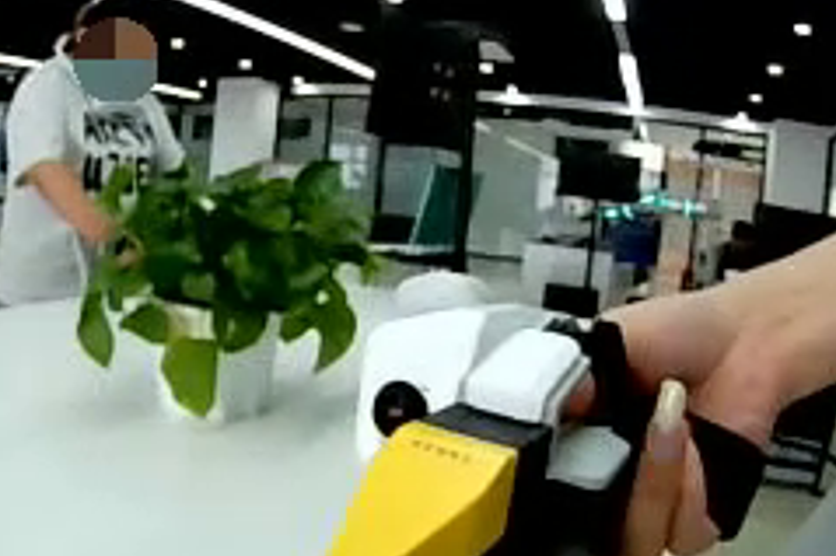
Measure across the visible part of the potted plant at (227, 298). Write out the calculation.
Real size ≈ 25.2 cm
Edges: (223, 180), (231, 417)
Apparent size = √((231 - 223)² + (417 - 180)²) = 237 px
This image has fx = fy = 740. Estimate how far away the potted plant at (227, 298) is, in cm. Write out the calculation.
Depth = focal length × real size / apparent size = 740 × 25.2 / 237 = 78.7 cm
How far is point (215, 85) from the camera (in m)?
5.05
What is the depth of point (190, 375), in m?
0.75
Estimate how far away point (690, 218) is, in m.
4.60
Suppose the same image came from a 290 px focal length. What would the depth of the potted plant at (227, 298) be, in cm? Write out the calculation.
Depth = focal length × real size / apparent size = 290 × 25.2 / 237 = 30.8 cm
